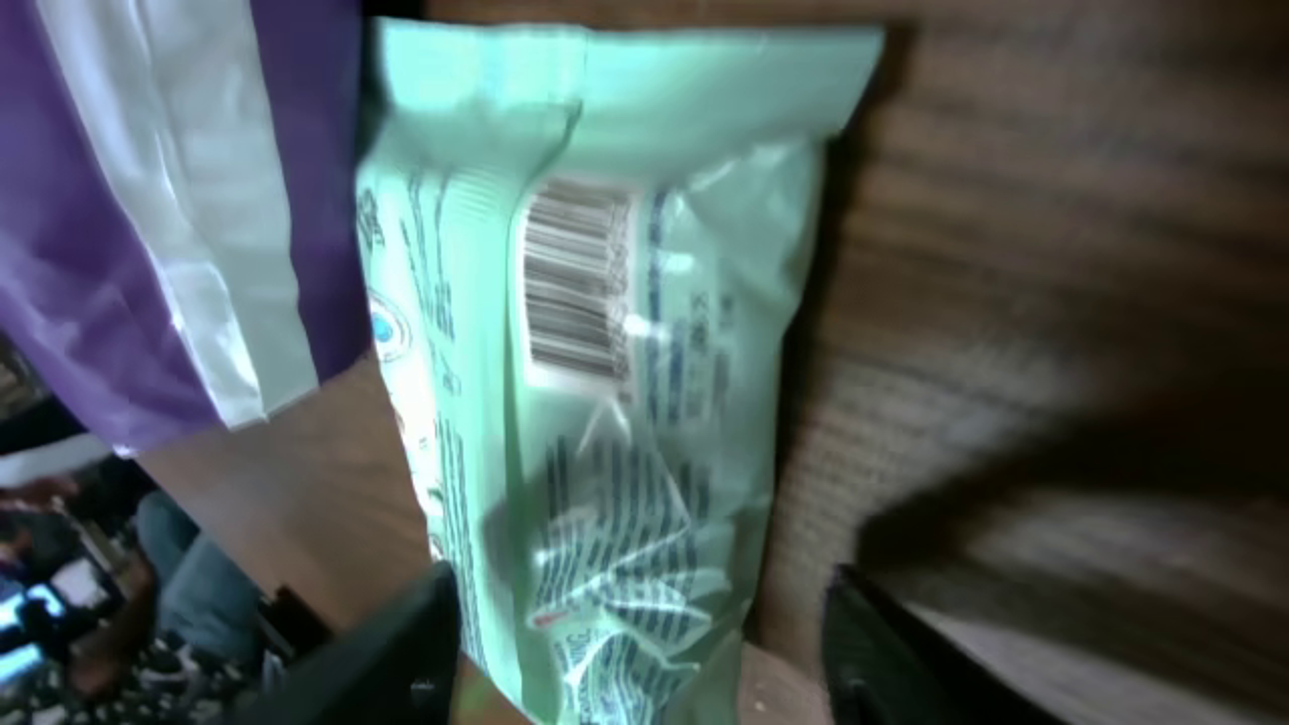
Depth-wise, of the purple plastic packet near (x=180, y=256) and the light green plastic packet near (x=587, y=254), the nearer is the light green plastic packet.
